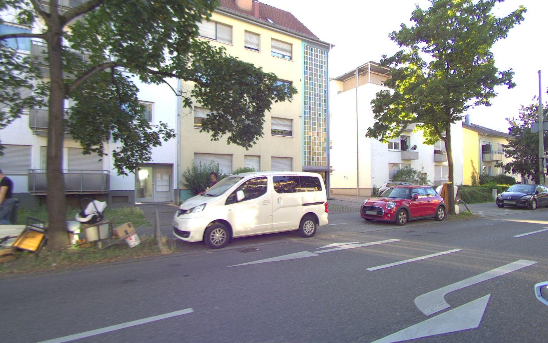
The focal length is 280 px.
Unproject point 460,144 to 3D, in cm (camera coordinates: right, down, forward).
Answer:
(2526, -383, 3852)

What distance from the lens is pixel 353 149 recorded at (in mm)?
27888

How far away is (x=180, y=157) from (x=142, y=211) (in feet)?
16.1

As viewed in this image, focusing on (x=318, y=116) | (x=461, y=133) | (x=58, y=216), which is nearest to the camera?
(x=58, y=216)

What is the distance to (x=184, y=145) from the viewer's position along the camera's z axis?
55.5 ft

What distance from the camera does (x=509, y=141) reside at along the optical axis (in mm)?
34568

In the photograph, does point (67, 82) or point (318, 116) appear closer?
point (67, 82)

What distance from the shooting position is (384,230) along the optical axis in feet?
29.1

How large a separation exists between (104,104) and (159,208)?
24.6 feet

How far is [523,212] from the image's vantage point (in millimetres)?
13884

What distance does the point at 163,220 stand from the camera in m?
10.5

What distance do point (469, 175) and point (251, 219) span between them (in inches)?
1586

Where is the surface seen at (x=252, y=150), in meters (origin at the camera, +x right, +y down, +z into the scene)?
(-1.64, -1.54, 19.28)

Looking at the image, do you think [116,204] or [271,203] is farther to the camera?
[116,204]

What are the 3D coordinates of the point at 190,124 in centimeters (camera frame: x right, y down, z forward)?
(-520, -290, 1713)

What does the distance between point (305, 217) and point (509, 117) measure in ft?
127

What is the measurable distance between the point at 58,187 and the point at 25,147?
10.8m

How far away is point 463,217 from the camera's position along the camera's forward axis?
39.2ft

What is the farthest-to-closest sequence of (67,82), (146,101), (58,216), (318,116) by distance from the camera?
(318,116), (146,101), (67,82), (58,216)

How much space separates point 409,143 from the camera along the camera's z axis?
29.5 meters

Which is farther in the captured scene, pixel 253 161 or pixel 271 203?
pixel 253 161

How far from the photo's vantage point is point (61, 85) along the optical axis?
5.86m

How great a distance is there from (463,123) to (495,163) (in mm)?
8962
